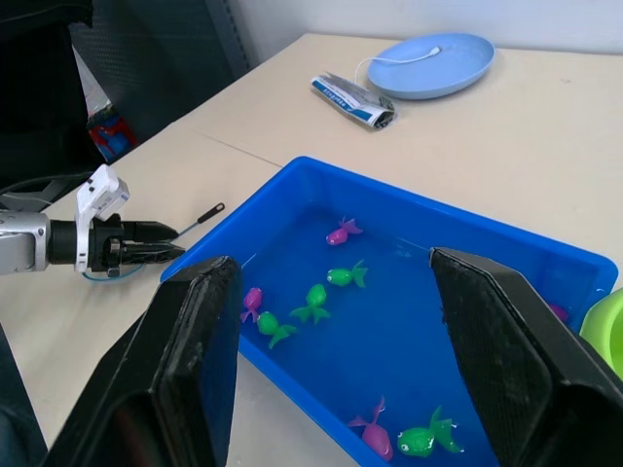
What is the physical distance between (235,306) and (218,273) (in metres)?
0.011

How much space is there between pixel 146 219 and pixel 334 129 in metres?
0.302

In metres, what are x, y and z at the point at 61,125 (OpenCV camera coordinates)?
(-0.607, -0.257, 0.918)

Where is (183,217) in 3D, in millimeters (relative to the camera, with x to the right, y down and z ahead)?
(-173, -19, 516)

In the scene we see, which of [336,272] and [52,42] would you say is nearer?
[336,272]

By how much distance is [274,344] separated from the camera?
33.0 centimetres

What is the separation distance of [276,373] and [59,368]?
0.289 metres

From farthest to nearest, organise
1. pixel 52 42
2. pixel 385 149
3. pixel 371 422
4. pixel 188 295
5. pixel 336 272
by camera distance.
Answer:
1. pixel 52 42
2. pixel 385 149
3. pixel 336 272
4. pixel 371 422
5. pixel 188 295

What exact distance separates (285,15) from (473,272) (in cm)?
97.6

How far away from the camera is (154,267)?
0.462 m

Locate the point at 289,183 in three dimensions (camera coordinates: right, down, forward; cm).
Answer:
(-2.2, -4.8, 38.7)

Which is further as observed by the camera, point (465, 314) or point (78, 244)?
point (78, 244)

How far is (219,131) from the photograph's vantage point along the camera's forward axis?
0.666 metres

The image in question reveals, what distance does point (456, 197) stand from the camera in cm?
40.4

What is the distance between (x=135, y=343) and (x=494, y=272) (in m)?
0.066

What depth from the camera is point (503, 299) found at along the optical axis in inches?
2.65

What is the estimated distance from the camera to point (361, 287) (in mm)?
352

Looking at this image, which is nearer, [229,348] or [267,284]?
[229,348]

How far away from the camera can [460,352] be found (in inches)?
3.28

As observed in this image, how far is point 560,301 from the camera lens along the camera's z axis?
278 mm

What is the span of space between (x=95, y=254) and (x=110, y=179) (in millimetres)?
79

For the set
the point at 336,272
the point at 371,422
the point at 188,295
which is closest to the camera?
the point at 188,295

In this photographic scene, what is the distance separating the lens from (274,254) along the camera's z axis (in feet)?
1.301
